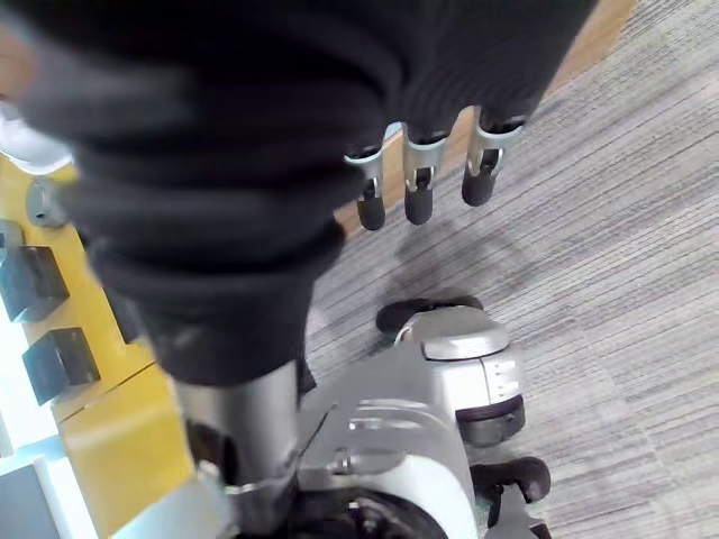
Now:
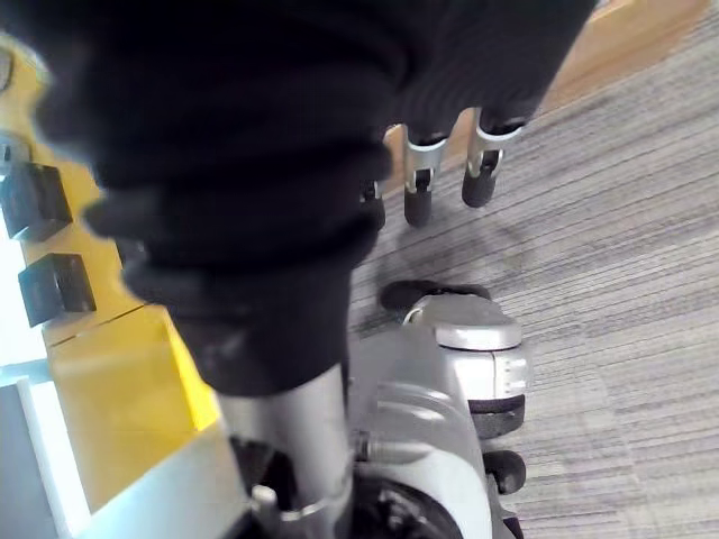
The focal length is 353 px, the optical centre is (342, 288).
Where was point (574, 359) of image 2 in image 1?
[576, 354]
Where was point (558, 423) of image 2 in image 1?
[573, 421]
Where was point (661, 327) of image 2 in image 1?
[653, 309]
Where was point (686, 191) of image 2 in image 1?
[650, 175]
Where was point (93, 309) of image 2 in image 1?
[98, 378]
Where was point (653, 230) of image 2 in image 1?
[625, 217]
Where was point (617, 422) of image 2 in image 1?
[630, 410]
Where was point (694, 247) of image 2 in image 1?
[669, 227]
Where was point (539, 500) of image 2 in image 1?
[569, 503]
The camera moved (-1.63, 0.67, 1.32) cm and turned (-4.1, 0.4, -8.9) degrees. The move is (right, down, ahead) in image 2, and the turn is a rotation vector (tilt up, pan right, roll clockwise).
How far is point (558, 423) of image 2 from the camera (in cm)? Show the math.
Same point in image 1: (573, 421)
Lens distortion: small
With the camera's turn undone = (573, 421) rotated by (4.1, -0.4, 8.9) degrees = (543, 425)
Shift in x = 543 − 558 = -15 px
Pixels from centre = 543 − 342 = 201 px
Depth = (focal length × move right − pixels from centre × move ahead) / shift = (353 × (-1.63) − 201 × 1.32) / (-15) = (-575.39 − 265.32) / (-15) = -840.71 / (-15) = 56.0 cm
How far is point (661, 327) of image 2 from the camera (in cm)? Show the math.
Same point in image 1: (653, 309)
Lens distortion: small
With the camera's turn undone = (653, 309) rotated by (4.1, -0.4, 8.9) degrees = (642, 331)
Shift in x = 642 − 661 = -19 px
Pixels from centre = 642 − 342 = 300 px
Depth = (focal length × move right − pixels from centre × move ahead) / shift = (353 × (-1.63) − 300 × 1.32) / (-19) = (-575.39 − 396) / (-19) = -971.39 / (-19) = 51.1 cm
